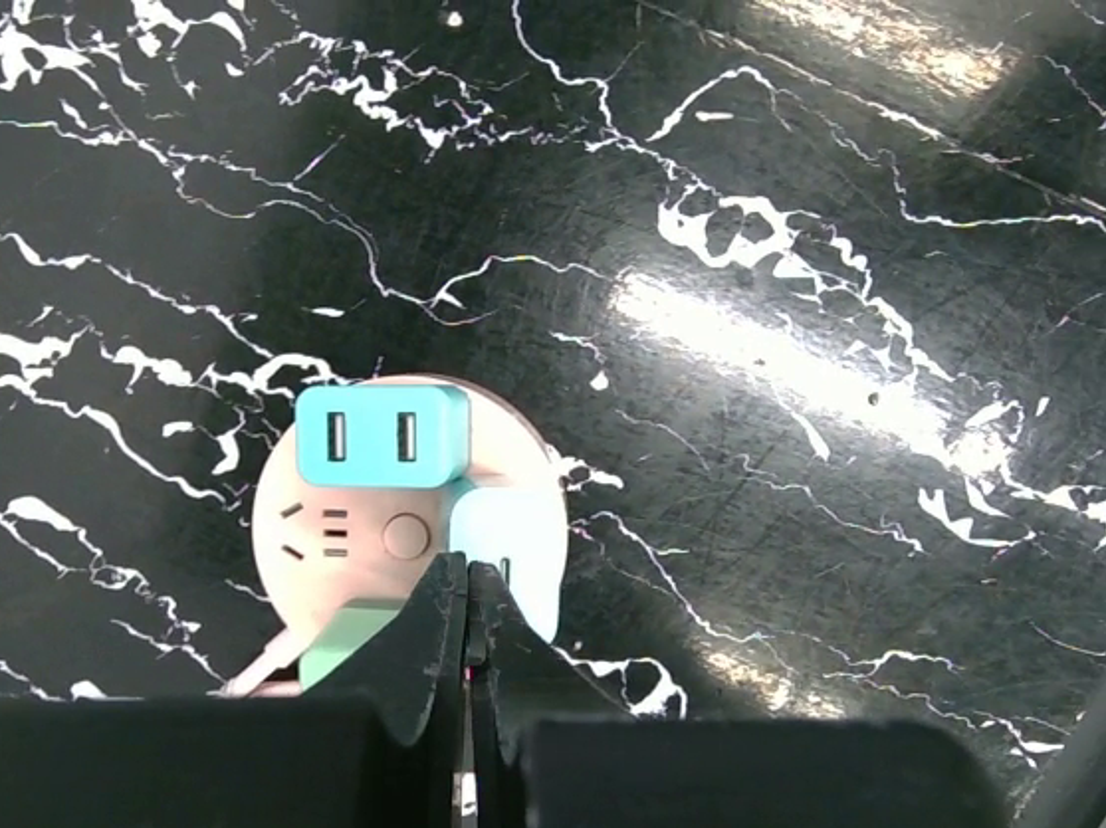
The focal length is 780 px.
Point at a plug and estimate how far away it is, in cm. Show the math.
Location: (365, 436)
Endpoints: (382, 387), (382, 488)
Apparent size = 488 - 387 = 101 px
Real size ≈ 2.5 cm
Depth = focal length × real size / apparent size = 780 × 2.5 / 101 = 19.3 cm
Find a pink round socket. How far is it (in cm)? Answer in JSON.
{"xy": [330, 545], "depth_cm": 24.6}
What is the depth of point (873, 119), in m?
0.24
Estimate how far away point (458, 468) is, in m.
0.21
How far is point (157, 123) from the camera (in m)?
0.26
